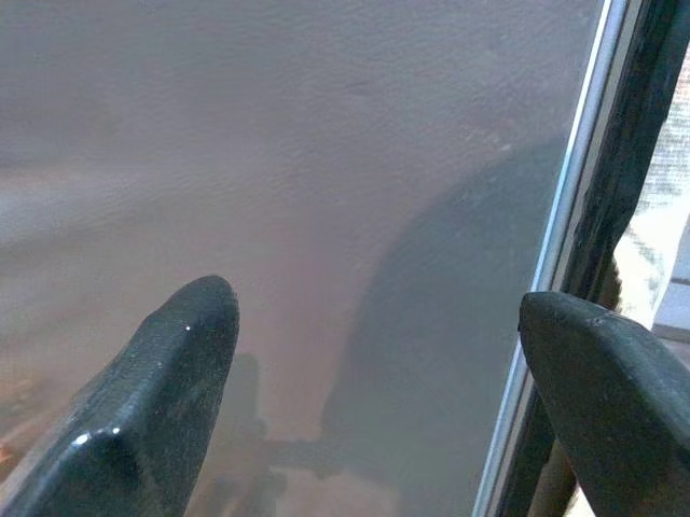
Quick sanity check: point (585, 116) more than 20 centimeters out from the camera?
nope
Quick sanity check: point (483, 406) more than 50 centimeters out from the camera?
nope
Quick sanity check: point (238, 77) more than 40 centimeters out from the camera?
nope
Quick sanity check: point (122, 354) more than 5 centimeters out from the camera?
yep
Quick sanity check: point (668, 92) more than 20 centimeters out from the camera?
nope
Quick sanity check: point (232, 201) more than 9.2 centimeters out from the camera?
yep
